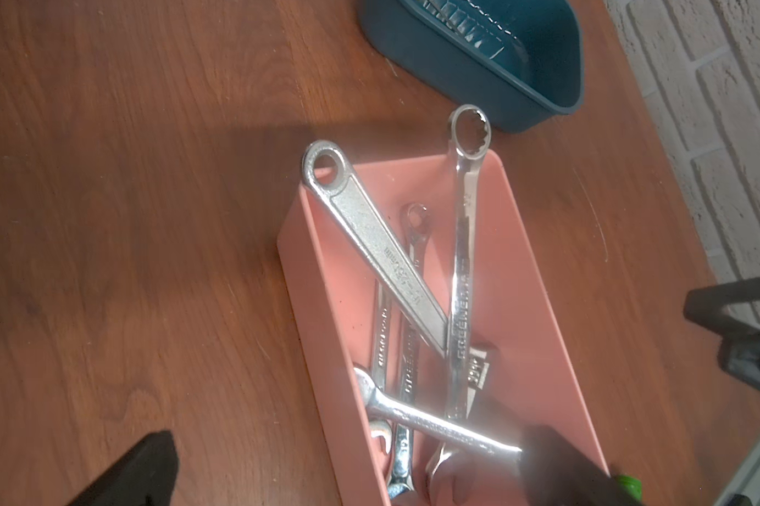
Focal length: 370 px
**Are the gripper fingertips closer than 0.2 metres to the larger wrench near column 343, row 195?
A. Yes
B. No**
A

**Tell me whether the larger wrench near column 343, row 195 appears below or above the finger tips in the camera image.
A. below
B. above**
B

